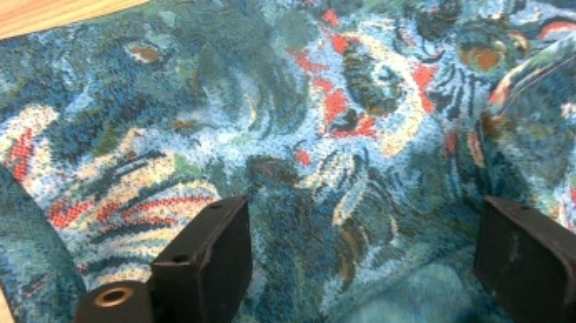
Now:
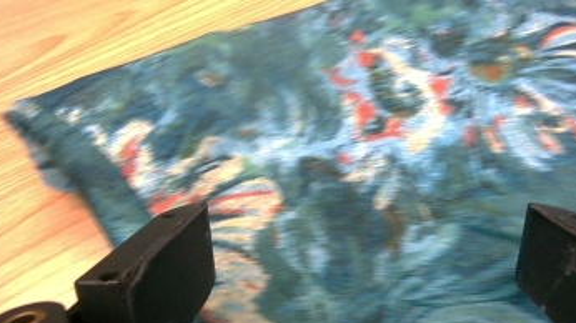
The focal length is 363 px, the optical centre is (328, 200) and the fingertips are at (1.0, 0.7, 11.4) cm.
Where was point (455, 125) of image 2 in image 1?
[437, 127]
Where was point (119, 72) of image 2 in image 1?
[20, 43]
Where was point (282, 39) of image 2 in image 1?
[241, 11]
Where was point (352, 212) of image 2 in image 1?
[304, 226]
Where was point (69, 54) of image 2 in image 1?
out of view
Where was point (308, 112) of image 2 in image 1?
[266, 100]
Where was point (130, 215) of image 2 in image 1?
[18, 231]
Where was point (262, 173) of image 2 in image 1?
[199, 175]
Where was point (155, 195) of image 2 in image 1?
[56, 204]
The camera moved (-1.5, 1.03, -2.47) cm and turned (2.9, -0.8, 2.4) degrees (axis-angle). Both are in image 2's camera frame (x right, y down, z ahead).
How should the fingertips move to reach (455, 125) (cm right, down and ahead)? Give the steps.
In image 1: (437, 127)
Lens distortion: small
Corrected for the turn = (437, 127) rotated by (-2.9, 0.8, -2.4) degrees = (439, 141)
Disparity in x = 439 - 455 = -16 px
Pixels from centre = 439 - 328 = 111 px
Depth = (focal length * move right - pixels from centre * move ahead) / disparity = (363 * (-1.5) - 111 * (-2.47)) / (-16) = (-544.5 - (-274.17)) / (-16) = -270.33 / (-16) = 16.9 cm
Right of the camera = (x - centre x) * depth / focal length = (455 - 328) * 16.9 / 363 = 5.9 cm
Down from the camera = (y - centre y) * depth / focal length = (125 - 200) * 16.9 / 363 = -3.5 cm
Offset = (right, down, depth) - fingertips = (5.9, -3.5, 16.9) - (1.0, 0.7, 11.4) = (4.9, -4.2, 5.5) cm
If I closed now, would that point be between the fingertips? no
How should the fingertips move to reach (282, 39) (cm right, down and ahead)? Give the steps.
In image 1: (241, 11)
Lens distortion: small
Corrected for the turn = (241, 11) rotated by (-2.9, 0.8, -2.4) degrees = (241, 38)
Disparity in x = 241 - 282 = -41 px
Pixels from centre = 241 - 328 = -87 px
Depth = (focal length * move right - pixels from centre * move ahead) / disparity = (363 * (-1.5) - (-87) * (-2.47)) / (-41) = (-544.5 - 214.89) / (-41) = -759.39 / (-41) = 18.5 cm
Right of the camera = (x - centre x) * depth / focal length = (282 - 328) * 18.5 / 363 = -2.3 cm
Down from the camera = (y - centre y) * depth / focal length = (39 - 200) * 18.5 / 363 = -8.2 cm
Offset = (right, down, depth) - fingertips = (-2.3, -8.2, 18.5) - (1.0, 0.7, 11.4) = (-3.3, -8.9, 7.1) cm
If I closed now, would that point be between the fingertips? no
